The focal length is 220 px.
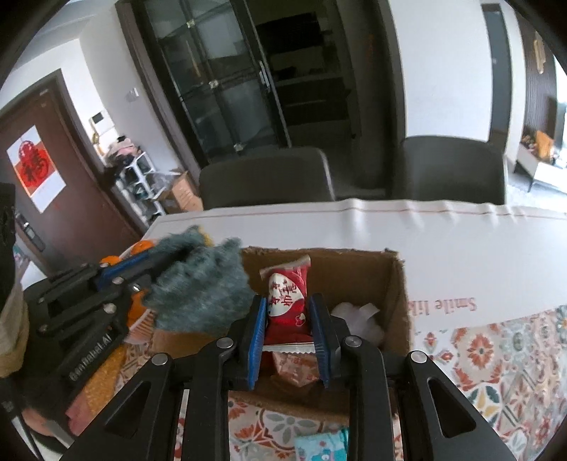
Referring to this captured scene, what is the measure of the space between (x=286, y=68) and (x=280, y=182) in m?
2.960

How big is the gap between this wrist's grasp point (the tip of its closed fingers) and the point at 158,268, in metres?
0.094

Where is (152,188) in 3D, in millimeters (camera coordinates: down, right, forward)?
(-454, -1090, 1488)

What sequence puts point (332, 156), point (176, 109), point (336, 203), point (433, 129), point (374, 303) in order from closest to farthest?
point (374, 303) < point (336, 203) < point (433, 129) < point (176, 109) < point (332, 156)

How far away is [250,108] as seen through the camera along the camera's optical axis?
3.881 feet

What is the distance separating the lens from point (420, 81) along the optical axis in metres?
0.727

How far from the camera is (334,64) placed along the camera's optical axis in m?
2.159

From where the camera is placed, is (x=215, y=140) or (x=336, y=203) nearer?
(x=336, y=203)

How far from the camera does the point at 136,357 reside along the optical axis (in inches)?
12.96

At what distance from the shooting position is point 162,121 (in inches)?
47.22

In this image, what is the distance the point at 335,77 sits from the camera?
7.103ft

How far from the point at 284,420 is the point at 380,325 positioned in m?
0.180

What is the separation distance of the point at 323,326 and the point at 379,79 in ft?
4.738

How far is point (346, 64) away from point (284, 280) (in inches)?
56.28

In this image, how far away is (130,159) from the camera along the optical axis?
1.273m

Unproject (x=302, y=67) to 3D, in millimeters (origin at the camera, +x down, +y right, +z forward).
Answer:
(-2455, 213, 2295)

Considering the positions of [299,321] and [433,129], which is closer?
[299,321]

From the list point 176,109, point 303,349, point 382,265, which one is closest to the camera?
point 303,349

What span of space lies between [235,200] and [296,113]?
2.740 metres

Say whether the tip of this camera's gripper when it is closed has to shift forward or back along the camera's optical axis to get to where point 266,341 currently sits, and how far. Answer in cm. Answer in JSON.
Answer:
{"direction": "back", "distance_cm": 2.1}

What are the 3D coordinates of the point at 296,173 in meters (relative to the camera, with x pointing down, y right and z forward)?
(-0.165, 0.022, 0.490)

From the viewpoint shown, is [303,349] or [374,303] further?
[374,303]

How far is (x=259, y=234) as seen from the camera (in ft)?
1.572

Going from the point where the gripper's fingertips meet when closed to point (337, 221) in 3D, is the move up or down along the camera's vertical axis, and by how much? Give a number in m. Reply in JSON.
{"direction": "up", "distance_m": 0.085}

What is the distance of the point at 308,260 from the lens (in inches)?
5.54

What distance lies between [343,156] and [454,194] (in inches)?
68.76

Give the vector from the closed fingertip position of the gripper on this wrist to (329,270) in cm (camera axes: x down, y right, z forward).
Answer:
(-1.0, 4.3, 9.3)
